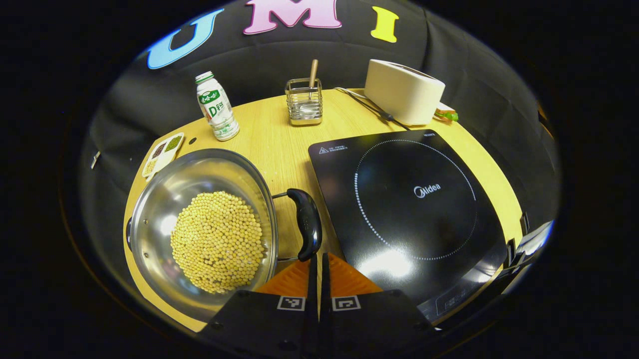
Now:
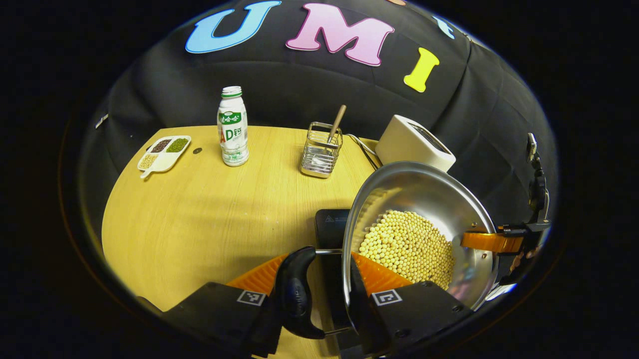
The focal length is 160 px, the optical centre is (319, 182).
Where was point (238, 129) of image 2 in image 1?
[219, 104]
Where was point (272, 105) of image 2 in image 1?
[250, 82]
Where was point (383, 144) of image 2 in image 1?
[369, 85]
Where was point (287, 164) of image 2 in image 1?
[277, 123]
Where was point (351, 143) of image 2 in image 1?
[337, 93]
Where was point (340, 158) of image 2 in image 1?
[328, 105]
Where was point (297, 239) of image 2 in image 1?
[298, 182]
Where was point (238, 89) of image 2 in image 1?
[209, 72]
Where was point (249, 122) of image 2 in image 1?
[233, 101]
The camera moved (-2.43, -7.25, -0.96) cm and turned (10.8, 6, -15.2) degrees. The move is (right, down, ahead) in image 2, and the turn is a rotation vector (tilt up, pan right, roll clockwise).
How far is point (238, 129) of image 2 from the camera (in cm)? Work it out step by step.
In image 1: (219, 104)
Lens distortion: too large to triangulate
Depth ≈ 27.8 cm
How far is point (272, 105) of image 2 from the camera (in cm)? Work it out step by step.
In image 1: (250, 82)
Lens distortion: too large to triangulate
Depth ≈ 50.7 cm
